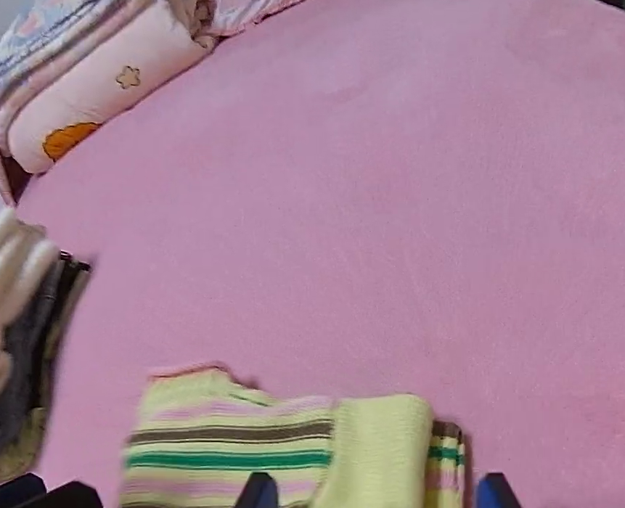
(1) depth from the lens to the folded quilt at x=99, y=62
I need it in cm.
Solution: 93.3
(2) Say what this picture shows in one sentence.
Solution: The picture shows folded clothes and bedding lying on a large pink fabric surface, with parts of a gripper at the bottom edge.
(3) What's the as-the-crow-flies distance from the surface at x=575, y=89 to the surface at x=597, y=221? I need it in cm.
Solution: 18.1
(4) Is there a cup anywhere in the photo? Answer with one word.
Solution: No
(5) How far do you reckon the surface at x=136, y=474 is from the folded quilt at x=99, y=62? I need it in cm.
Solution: 104.5
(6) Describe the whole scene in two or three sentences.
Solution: A wide pink fabric surface fills most of the view, with a folded yellow-green striped garment at the bottom near dark gripper tips. Folded bedding with a star pattern sits at the top left, and a stack of folded cloth items in cream, dark grey and olive is at the left edge.
